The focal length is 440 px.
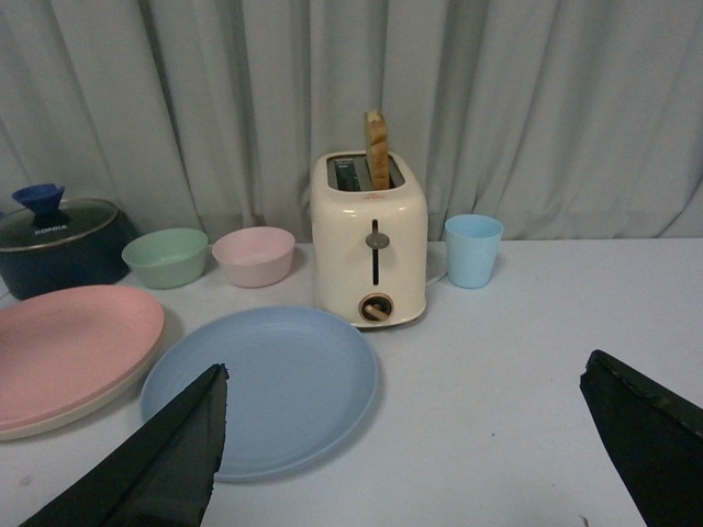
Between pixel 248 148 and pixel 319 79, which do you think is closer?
pixel 319 79

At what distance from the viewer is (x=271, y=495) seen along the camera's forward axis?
35.0 cm

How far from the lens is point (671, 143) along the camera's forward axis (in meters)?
0.622

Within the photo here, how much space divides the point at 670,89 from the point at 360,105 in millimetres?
415

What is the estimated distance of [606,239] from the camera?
0.715 metres

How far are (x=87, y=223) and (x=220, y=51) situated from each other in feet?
0.973

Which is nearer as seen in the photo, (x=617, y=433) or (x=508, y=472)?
(x=617, y=433)

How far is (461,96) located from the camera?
23.48 inches

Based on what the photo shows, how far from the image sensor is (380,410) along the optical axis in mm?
425

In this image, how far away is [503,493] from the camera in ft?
1.149

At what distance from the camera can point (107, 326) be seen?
537 mm

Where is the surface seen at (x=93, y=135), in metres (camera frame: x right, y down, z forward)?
(-0.372, -0.192, 0.625)

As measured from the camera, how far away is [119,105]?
58.7 cm

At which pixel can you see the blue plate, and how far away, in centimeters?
[265,387], 44.9 centimeters

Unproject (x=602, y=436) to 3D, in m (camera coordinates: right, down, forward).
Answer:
(0.054, 0.036, 0.094)

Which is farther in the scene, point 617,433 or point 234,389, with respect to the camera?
point 234,389

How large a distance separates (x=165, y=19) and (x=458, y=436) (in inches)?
23.33

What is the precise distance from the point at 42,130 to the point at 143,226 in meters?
0.188
